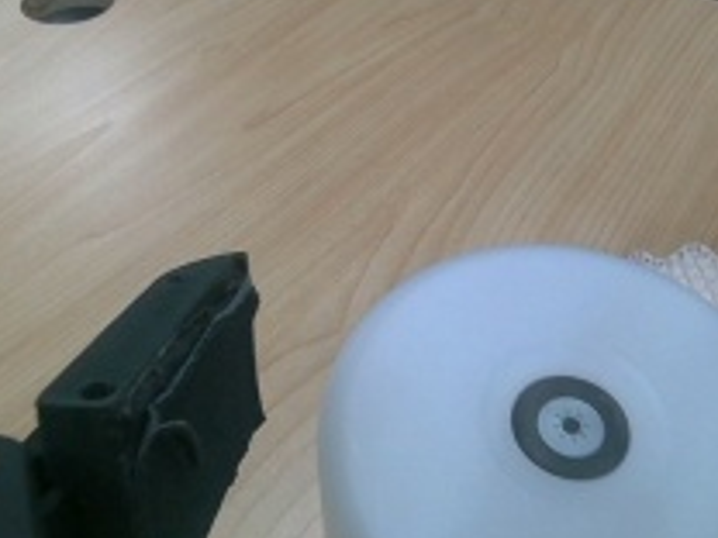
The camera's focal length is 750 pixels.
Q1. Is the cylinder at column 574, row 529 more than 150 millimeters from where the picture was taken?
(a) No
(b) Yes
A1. (a)

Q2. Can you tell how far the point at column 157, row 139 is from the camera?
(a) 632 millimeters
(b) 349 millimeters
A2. (b)

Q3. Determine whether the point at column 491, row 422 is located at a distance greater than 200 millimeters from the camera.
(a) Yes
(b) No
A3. (b)

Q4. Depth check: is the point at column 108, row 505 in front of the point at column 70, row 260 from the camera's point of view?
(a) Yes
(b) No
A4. (a)

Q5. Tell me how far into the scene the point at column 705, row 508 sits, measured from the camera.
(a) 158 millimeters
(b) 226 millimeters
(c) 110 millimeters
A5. (c)

